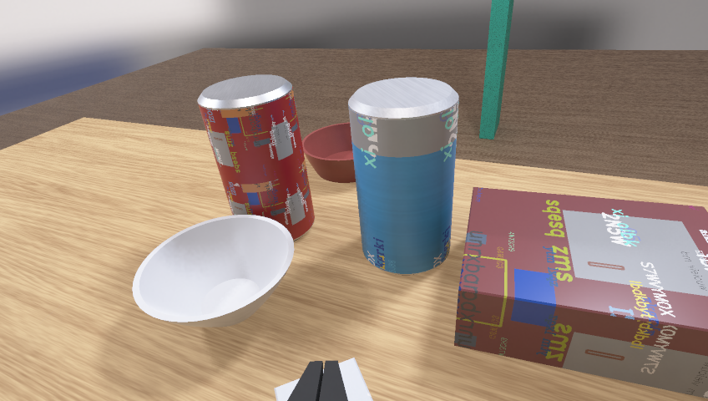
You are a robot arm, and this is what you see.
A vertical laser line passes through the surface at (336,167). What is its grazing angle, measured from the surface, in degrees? ~19°
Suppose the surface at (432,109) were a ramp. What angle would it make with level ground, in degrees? ~45°
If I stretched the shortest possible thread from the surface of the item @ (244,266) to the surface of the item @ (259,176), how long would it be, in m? ~0.005 meters
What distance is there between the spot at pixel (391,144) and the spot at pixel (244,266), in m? ~0.144 meters
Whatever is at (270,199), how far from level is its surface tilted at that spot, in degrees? ~90°
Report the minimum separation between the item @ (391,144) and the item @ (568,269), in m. ~0.012 meters
